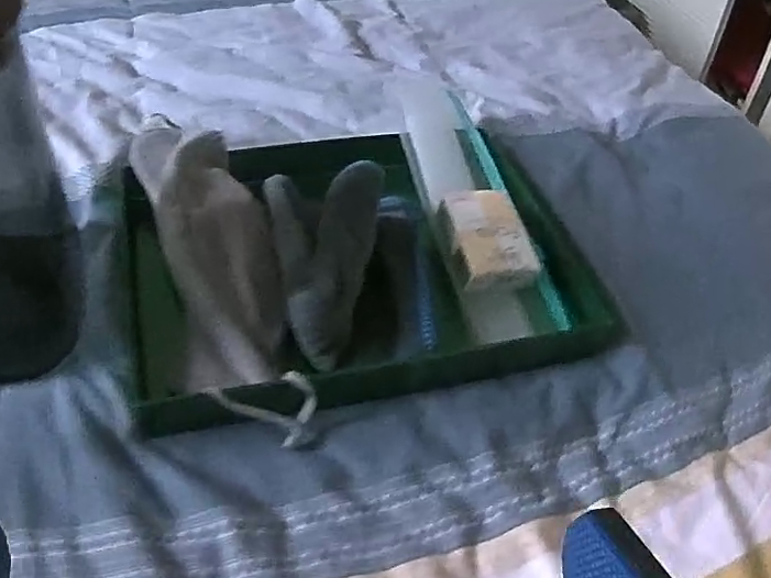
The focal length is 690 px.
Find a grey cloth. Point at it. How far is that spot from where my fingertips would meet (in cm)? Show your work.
Where the fingertips would meet: pixel (296, 518), depth ≈ 12.9 cm
Grey cloth: pixel (217, 246), depth ≈ 46.3 cm
Forward = object depth - fingertip depth = 46.3 - 12.9 = 33.4 cm
Right of the fingertips ≈ -5.0 cm
Down from the fingertips ≈ -9.1 cm
Straight-line distance = √(forward² + right² + down²) = √(33.4² + (-5.0)² + (-9.1)²) = 35.0 cm
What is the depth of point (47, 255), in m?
0.390
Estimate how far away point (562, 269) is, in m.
0.489
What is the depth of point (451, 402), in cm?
44.1
